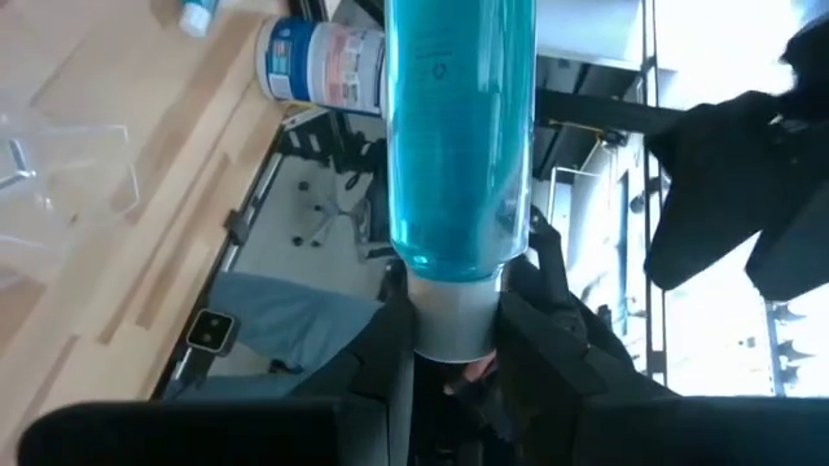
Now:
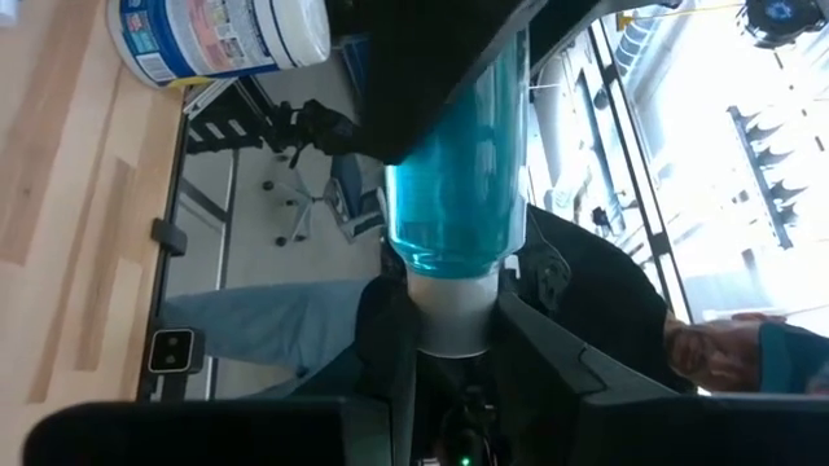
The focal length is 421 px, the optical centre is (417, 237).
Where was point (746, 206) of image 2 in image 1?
[751, 353]
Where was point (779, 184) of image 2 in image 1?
[788, 343]
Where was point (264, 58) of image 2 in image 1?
[373, 108]
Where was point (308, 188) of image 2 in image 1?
[339, 200]
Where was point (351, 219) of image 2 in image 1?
[369, 242]
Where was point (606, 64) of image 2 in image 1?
[652, 175]
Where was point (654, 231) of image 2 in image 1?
[655, 347]
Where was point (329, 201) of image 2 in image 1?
[354, 218]
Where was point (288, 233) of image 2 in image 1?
[306, 235]
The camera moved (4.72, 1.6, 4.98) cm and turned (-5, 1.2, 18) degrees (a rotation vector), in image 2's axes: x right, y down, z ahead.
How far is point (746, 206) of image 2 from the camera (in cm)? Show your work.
Match in image 1: (751, 353)
Lens distortion: small
With the camera's turn undone = (751, 353) rotated by (5, -1.2, -18) degrees = (747, 210)
Parallax in y = 210 − 206 = 4 px, too small to triangulate
Estimated depth ≈ 218.5 cm
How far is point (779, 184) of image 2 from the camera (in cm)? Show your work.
Match in image 1: (788, 343)
Lens distortion: small
With the camera's turn undone = (788, 343) rotated by (5, -1.2, -18) degrees = (779, 189)
Parallax in y = 189 − 184 = 5 px, too small to triangulate
Estimated depth ≈ 203.7 cm
